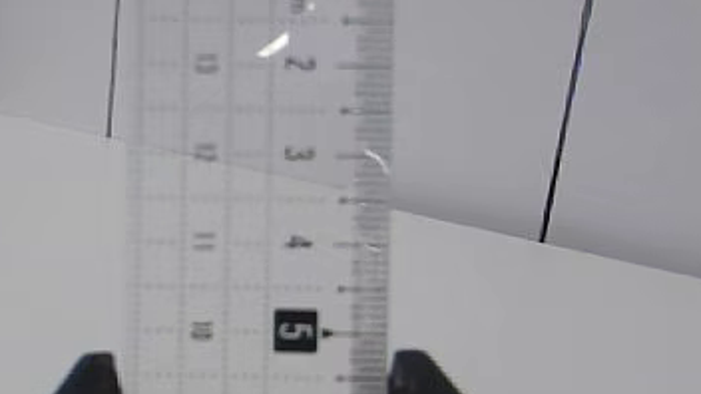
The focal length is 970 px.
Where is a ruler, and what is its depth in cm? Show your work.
Position in the image: (259, 28)
Edge pixels: (131, 261), (384, 266)
Size in the image = √((384 - 131)² + (266 - 261)²) = 253 px
Real size ≈ 3.1 cm
Distance = focal length · real size / size in the image = 970 · 3.1 / 253 = 11.9 cm
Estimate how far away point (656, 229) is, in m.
0.740
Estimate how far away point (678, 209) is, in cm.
73.0
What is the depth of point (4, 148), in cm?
85.5
